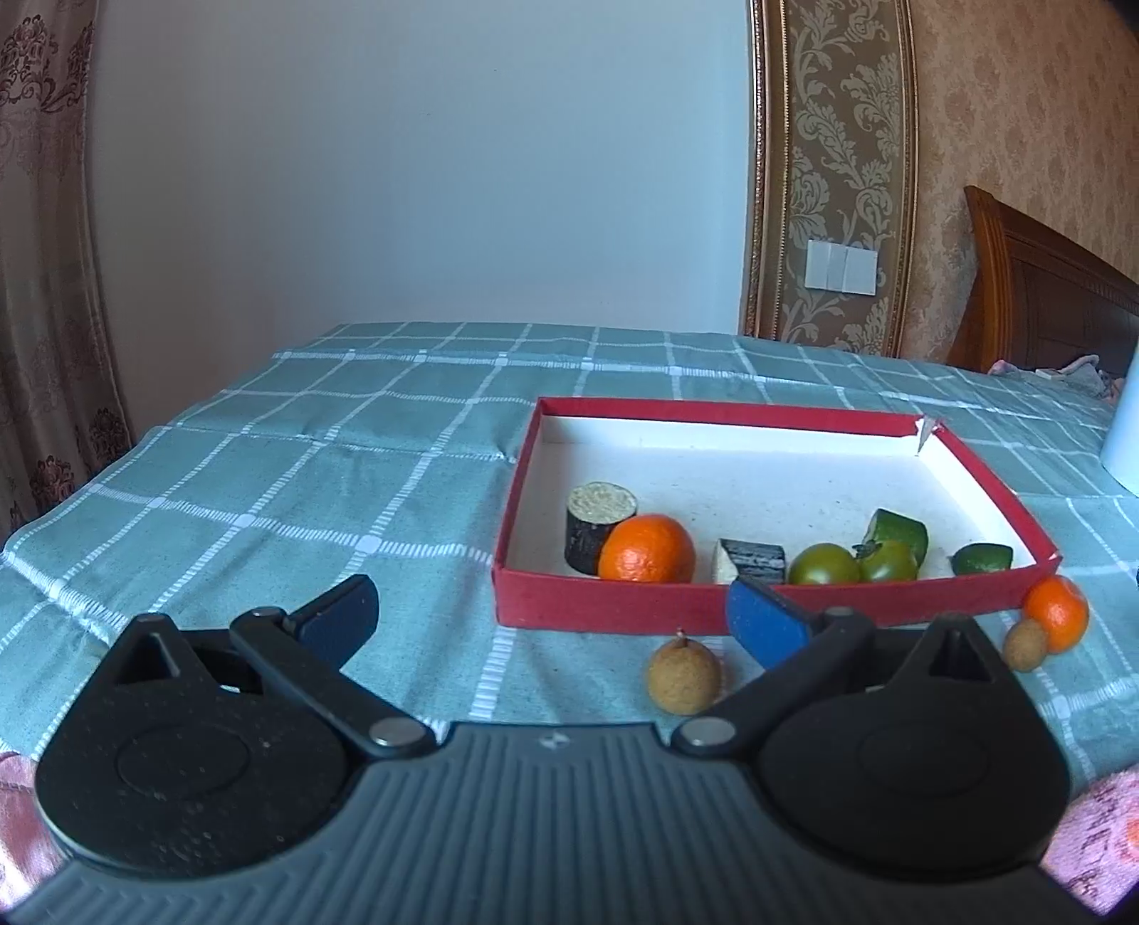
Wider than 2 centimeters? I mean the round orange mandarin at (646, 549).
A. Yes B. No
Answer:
A.
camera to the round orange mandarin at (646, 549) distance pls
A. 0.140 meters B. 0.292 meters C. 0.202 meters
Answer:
C.
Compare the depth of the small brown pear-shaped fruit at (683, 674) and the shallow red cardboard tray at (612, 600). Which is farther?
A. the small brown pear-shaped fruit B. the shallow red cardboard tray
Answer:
B.
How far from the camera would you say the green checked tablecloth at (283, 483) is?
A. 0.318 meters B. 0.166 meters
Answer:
A.
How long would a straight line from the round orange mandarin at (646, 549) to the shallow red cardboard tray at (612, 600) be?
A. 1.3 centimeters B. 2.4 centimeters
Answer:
B.
